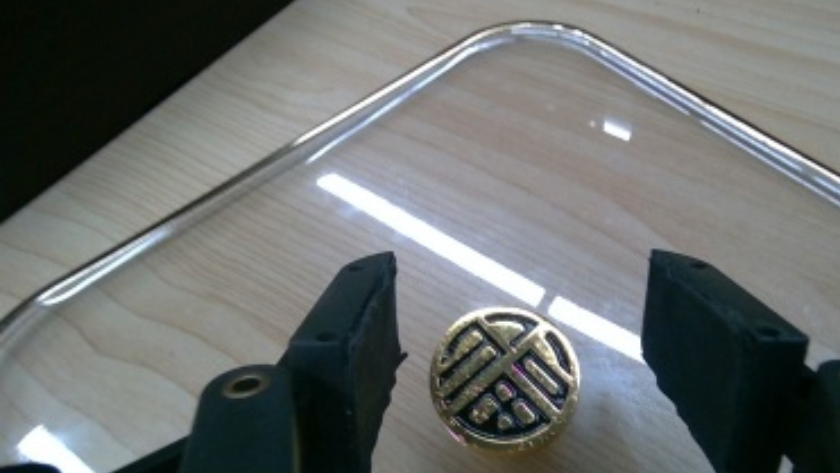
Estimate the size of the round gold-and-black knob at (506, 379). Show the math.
Real size ≈ 3.3 cm
Opposite edges: (431, 379), (578, 379)
Size in pixels = 578 - 431 = 147 px
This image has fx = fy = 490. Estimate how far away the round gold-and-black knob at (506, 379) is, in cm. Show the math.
Depth = focal length · real size / size in pixels = 490 · 3.3 / 147 = 11.0 cm
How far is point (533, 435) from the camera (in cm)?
10.4
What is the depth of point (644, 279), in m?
0.150
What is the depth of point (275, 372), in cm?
6.8
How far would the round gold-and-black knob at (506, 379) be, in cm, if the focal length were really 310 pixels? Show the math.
Depth = focal length · real size / size in pixels = 310 · 3.3 / 147 = 7.0 cm
